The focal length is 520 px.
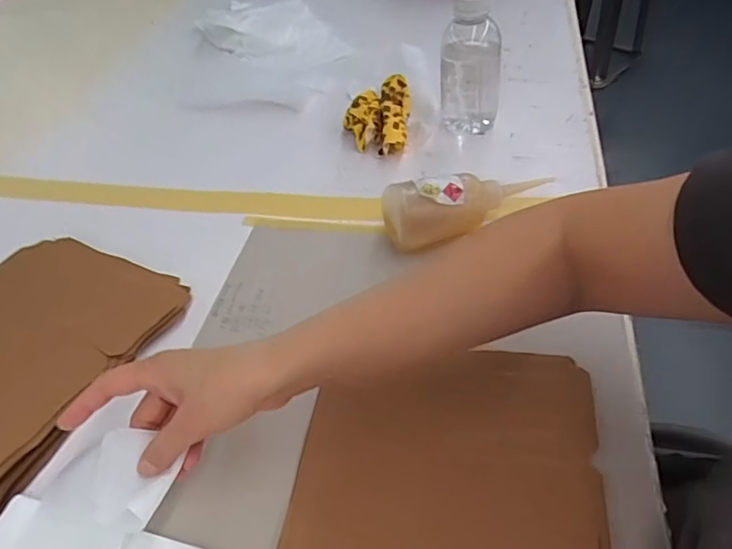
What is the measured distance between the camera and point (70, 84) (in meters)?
1.149

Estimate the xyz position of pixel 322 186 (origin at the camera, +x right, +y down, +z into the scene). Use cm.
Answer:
(-6.1, -12.5, 73.8)

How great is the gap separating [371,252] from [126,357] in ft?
0.805

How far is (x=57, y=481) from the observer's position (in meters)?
0.371

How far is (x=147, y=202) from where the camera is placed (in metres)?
0.632

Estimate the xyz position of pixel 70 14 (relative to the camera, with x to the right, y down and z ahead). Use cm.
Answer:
(-63.1, -55.4, 110.5)

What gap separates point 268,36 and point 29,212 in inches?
19.61

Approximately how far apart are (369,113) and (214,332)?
1.115 feet

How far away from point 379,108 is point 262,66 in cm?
25.4

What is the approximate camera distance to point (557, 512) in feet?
1.134

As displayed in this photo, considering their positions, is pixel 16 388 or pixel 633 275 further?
pixel 16 388

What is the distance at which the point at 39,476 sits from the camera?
0.384 metres

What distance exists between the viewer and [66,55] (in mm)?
1126

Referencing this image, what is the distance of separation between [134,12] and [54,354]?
0.959 meters

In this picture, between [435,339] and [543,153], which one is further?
[543,153]

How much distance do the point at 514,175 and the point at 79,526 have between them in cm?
54.3

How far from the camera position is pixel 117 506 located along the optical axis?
345 mm

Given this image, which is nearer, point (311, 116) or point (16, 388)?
point (16, 388)

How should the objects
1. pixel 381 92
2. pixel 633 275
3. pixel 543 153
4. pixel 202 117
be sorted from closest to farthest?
pixel 633 275 < pixel 543 153 < pixel 381 92 < pixel 202 117

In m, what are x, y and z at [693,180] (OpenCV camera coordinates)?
(0.171, -0.049, 0.275)

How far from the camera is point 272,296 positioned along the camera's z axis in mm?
509

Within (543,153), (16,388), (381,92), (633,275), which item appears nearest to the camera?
(633,275)

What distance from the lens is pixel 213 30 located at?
927 millimetres
